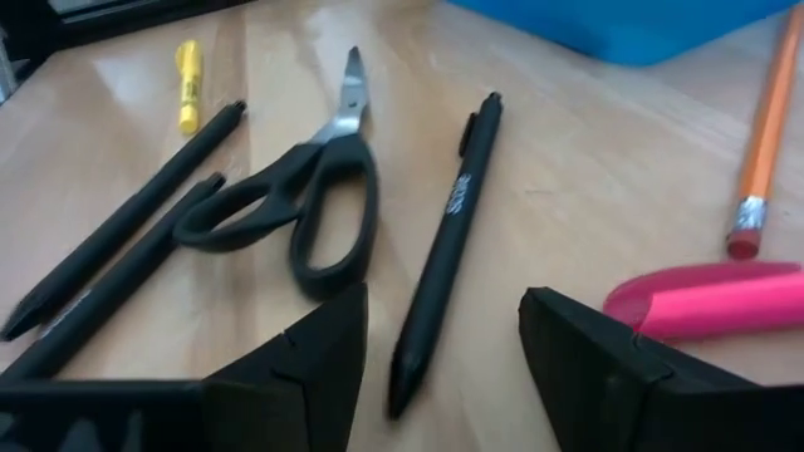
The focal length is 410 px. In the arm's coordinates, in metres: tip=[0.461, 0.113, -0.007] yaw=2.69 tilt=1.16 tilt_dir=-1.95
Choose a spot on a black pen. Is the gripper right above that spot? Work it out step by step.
Black pen: pixel (447, 239)
Where the gripper would land: (445, 296)
Error right in the picture ≈ 0.002 m
Error up in the picture ≈ 0.017 m
Picture right, in the arm's axes = (cos(yaw), sin(yaw)) = (cos(2.69), sin(2.69)) = (-0.900, 0.436)
Picture up, in the arm's axes = (-sin(yaw), cos(yaw)) = (-0.436, -0.900)
Move = error right · picture right + error up · picture up = 0.002 · (-0.900, 0.436) + 0.017 · (-0.436, -0.900) = (-0.009, -0.014) m
Goal = tip + move = (0.461, 0.113) + (-0.009, -0.014) = (0.452, 0.099) m
Length of the move = √((-0.009)² + (-0.014)²) = 0.017 m
Lined up (within 0.02 m)? 0.017 < 0.02, so yes
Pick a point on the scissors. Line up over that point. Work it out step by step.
Scissors: pixel (314, 200)
Where the gripper would land: (445, 296)
Error right in the picture ≈ -0.042 m
Error up in the picture ≈ 0.040 m
Picture right, in the arm's axes = (cos(yaw), sin(yaw)) = (cos(2.69), sin(2.69)) = (-0.900, 0.436)
Picture up, in the arm's axes = (-sin(yaw), cos(yaw)) = (-0.436, -0.900)
Move = error right · picture right + error up · picture up = -0.042 · (-0.900, 0.436) + 0.040 · (-0.436, -0.900) = (0.020, -0.054) m
Goal = tip + move = (0.461, 0.113) + (0.020, -0.054) = (0.481, 0.059) m
Length of the move = √(0.020² + (-0.054)²) = 0.058 m
Lined up already (within 0.02 m)? 0.058 ≥ 0.02, so no
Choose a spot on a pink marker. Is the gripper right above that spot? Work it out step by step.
Pink marker: pixel (704, 301)
Where the gripper would land: (445, 296)
Error right in the picture ≈ 0.059 m
Error up in the picture ≈ -0.010 m
Picture right, in the arm's axes = (cos(yaw), sin(yaw)) = (cos(2.69), sin(2.69)) = (-0.900, 0.436)
Picture up, in the arm's axes = (-sin(yaw), cos(yaw)) = (-0.436, -0.900)
Move = error right · picture right + error up · picture up = 0.059 · (-0.900, 0.436) + (-0.010) · (-0.436, -0.900) = (-0.049, 0.035) m
Goal = tip + move = (0.461, 0.113) + (-0.049, 0.035) = (0.412, 0.148) m
Length of the move = √((-0.049)² + 0.035²) = 0.060 m
Lined up (within 0.02 m)? 0.060 ≥ 0.02, so no
